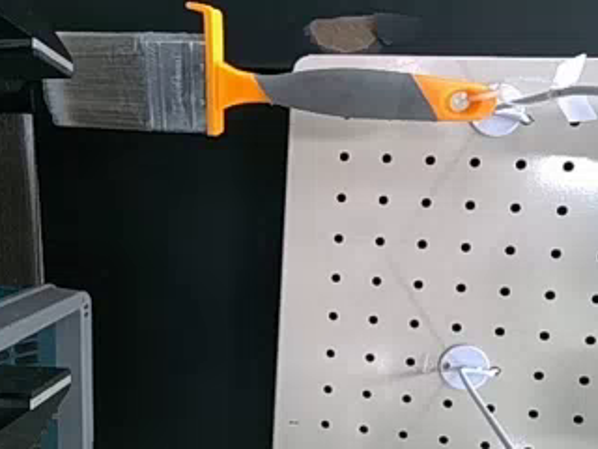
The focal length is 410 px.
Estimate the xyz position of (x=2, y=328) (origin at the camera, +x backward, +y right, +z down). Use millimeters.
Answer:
(-182, -142, 50)

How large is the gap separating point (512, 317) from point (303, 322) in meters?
0.147

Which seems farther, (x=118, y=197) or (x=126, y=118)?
(x=118, y=197)

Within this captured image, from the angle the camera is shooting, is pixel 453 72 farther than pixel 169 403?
No

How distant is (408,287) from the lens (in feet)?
0.975

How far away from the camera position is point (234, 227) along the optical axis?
1.112 ft

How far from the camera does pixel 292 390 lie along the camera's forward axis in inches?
12.35

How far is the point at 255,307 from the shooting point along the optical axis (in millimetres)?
348

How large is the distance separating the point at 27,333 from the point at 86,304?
0.146 ft

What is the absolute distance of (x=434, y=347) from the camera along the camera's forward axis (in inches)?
11.88

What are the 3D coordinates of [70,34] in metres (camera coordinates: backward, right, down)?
(-0.196, -0.117, -0.097)

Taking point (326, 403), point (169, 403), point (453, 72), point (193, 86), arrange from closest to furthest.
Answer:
1. point (193, 86)
2. point (453, 72)
3. point (326, 403)
4. point (169, 403)

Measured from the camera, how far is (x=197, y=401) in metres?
0.366

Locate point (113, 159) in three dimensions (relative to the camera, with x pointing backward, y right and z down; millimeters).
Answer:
(-339, -162, -56)

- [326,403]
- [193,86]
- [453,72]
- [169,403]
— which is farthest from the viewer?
[169,403]

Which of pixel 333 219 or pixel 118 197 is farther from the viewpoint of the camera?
pixel 118 197

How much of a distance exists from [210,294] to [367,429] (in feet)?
0.541

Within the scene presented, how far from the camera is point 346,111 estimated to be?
0.655 feet

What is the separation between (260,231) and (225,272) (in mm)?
48

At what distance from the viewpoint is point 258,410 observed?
14.25 inches

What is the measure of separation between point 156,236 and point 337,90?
220 millimetres

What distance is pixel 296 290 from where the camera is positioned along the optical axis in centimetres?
30.3

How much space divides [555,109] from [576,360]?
0.564 feet
